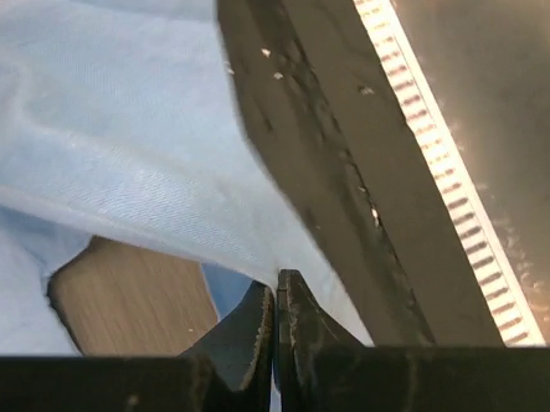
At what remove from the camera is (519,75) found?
327 millimetres

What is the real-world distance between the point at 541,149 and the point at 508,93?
0.044 m

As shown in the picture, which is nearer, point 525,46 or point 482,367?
point 482,367

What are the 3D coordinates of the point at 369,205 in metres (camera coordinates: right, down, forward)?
(0.063, 0.000, 0.326)

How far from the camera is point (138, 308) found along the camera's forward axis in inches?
12.89

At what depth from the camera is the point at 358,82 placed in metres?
0.328

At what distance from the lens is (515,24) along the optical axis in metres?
0.329

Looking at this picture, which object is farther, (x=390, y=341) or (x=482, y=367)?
(x=390, y=341)

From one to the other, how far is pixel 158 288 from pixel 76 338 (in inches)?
2.52

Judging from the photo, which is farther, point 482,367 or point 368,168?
point 368,168

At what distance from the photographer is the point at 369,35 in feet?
1.086

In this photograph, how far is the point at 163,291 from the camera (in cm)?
32.8

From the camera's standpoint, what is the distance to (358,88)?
0.328 meters

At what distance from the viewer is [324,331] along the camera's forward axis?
0.094m

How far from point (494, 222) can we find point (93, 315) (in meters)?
0.276

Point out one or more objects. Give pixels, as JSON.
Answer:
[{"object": "cloth", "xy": [80, 139]}]

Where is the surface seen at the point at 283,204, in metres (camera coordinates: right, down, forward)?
(0.006, -0.001, 0.325)

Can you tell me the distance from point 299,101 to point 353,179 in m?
0.064
